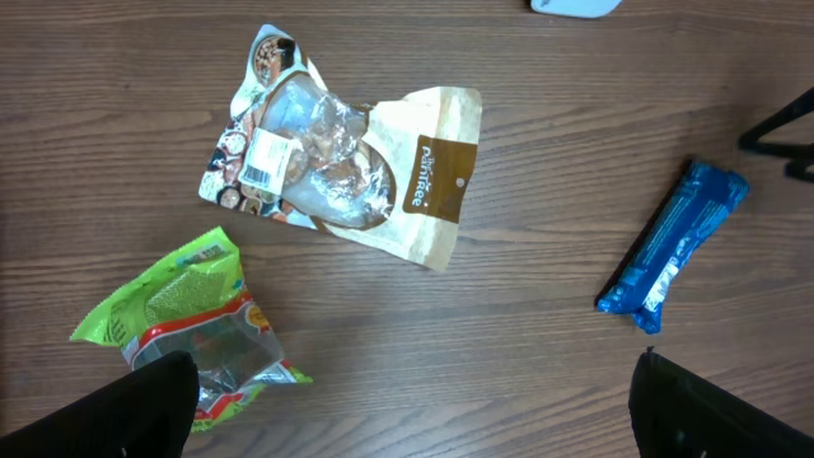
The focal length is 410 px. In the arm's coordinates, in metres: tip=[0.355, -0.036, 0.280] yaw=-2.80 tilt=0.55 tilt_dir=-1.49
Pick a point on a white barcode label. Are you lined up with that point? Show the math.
White barcode label: pixel (263, 166)
Spot straight below the gripper: (358, 288)
Offset right in the picture ~ -0.081 m
Offset up in the picture ~ 0.103 m
Picture right, in the arm's axes = (cos(yaw), sin(yaw)) = (cos(-2.80), sin(-2.80)) = (-0.942, -0.335)
Picture up, in the arm's axes = (-sin(yaw), cos(yaw)) = (0.335, -0.942)
Move = offset right * picture right + offset up * picture up = -0.081 * (-0.942, -0.335) + 0.103 * (0.335, -0.942) = (0.111, -0.070) m
Goal = tip + move = (0.355, -0.036) + (0.111, -0.070) = (0.466, -0.106) m
Length of the move = sqrt(0.111**2 + (-0.070)**2) = 0.131 m
Lined up (within 0.02 m)? 0.131 >= 0.02, so no
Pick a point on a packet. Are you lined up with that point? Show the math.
Packet: pixel (349, 171)
Spot straight below the gripper: (358, 288)
Offset right in the picture ~ -0.011 m
Offset up in the picture ~ 0.103 m
Picture right, in the arm's axes = (cos(yaw), sin(yaw)) = (cos(-2.80), sin(-2.80)) = (-0.942, -0.335)
Picture up, in the arm's axes = (-sin(yaw), cos(yaw)) = (0.335, -0.942)
Move = offset right * picture right + offset up * picture up = -0.011 * (-0.942, -0.335) + 0.103 * (0.335, -0.942) = (0.045, -0.093) m
Goal = tip + move = (0.355, -0.036) + (0.045, -0.093) = (0.400, -0.129) m
Length of the move = sqrt(0.045**2 + (-0.093)**2) = 0.103 m
Lined up (within 0.02 m)? 0.103 >= 0.02, so no
